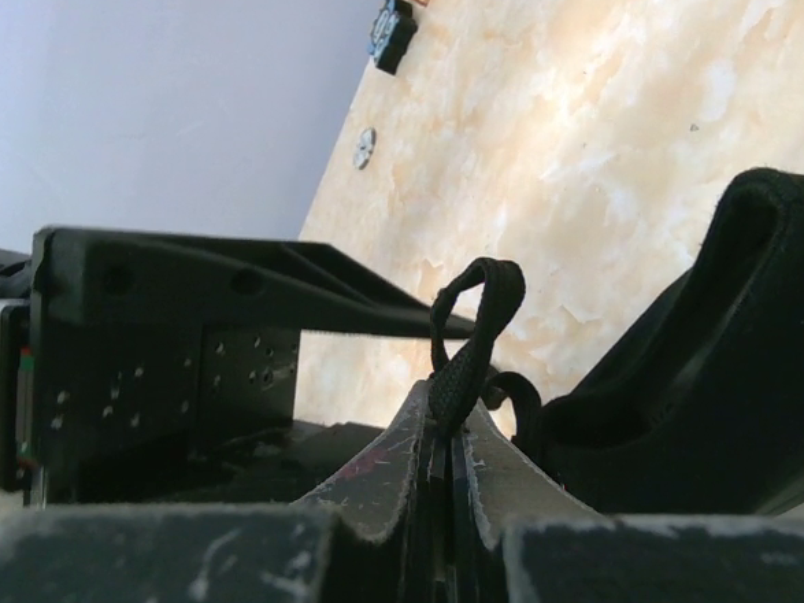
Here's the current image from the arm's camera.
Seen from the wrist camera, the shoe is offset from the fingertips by 7.8 centimeters right.
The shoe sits 13.1 centimeters from the camera.
